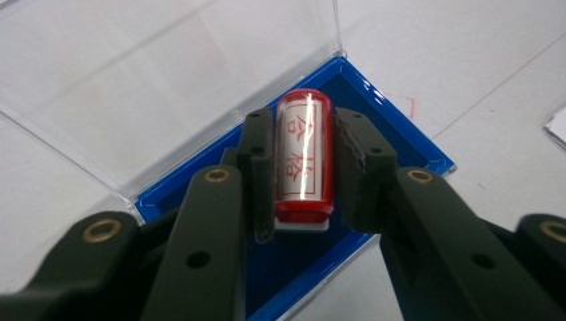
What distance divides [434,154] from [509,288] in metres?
0.102

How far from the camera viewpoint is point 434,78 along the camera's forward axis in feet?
0.564

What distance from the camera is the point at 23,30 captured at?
0.637ft

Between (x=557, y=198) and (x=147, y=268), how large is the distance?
7.46 inches

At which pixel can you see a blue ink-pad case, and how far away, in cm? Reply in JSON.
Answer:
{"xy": [399, 134], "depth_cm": 14.5}

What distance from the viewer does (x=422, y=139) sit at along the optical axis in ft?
0.465

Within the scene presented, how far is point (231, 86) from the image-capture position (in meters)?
0.175

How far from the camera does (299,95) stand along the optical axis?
0.107 m

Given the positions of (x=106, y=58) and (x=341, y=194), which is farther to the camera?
(x=106, y=58)

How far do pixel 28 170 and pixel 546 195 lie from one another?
28.0cm

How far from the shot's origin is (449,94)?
168 mm

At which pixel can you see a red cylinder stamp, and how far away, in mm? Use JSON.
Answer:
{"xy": [305, 157], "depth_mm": 99}

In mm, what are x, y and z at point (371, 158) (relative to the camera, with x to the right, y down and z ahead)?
(24, -1, 78)

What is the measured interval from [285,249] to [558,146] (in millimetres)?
158

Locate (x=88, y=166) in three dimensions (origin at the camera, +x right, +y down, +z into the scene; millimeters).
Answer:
(-109, 3, 161)

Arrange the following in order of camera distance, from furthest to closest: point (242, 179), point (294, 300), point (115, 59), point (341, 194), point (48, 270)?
point (115, 59), point (294, 300), point (341, 194), point (242, 179), point (48, 270)

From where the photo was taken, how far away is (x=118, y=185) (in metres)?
0.157

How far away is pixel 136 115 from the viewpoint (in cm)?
17.1

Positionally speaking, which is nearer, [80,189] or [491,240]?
[491,240]
